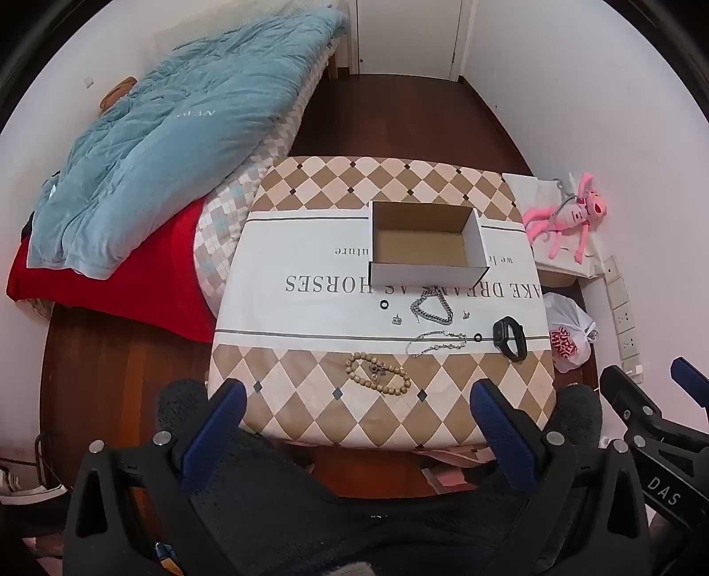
Which is at a greater distance from the camera, the black wristband near (511, 339) or the empty open cardboard box near (423, 244)?
the empty open cardboard box
From the viewpoint of this shot, is the red sheet near (133, 284) under 40 centimetres away?
no
need distance the spot at (417, 162) to the spot at (383, 166)
8.0 centimetres
I need to know which of the blue quilt near (169, 146) and the spot at (417, 162) is farther from the camera.
the spot at (417, 162)
